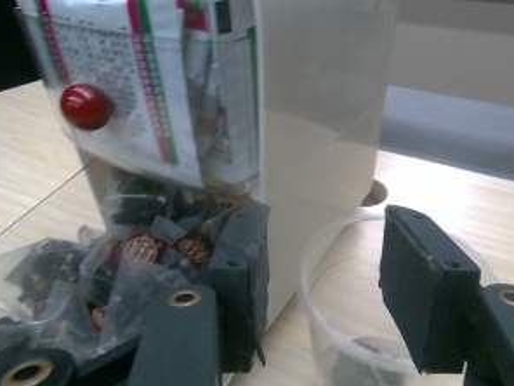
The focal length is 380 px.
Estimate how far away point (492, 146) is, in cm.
165.7
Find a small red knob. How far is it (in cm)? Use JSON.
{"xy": [85, 105], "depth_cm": 13.7}
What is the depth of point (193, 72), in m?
0.125
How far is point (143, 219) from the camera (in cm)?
20.0
